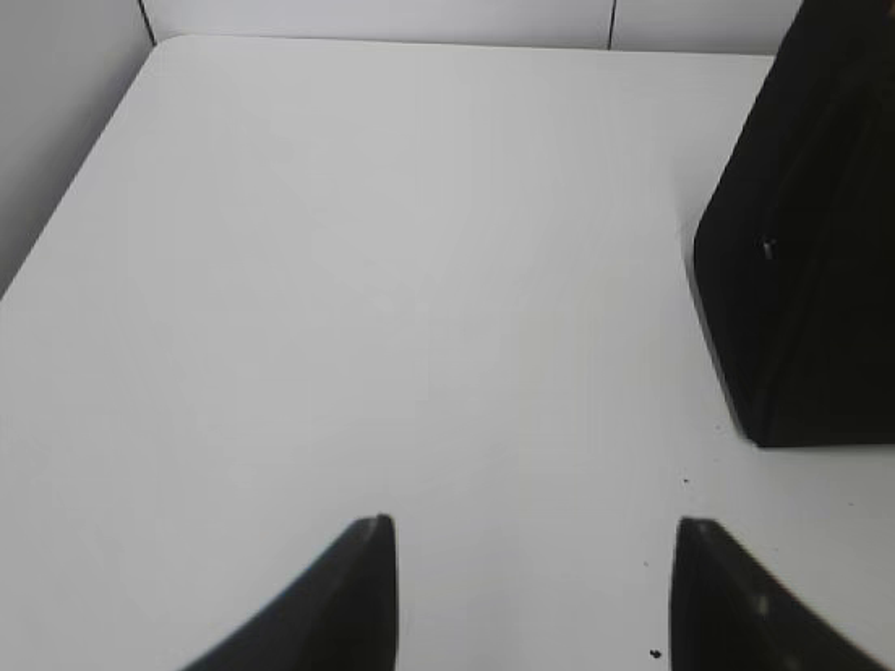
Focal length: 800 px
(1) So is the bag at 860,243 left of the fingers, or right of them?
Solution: Right.
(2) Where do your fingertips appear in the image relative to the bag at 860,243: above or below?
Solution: Below.
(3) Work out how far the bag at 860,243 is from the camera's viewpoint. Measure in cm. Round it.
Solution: 35 cm.
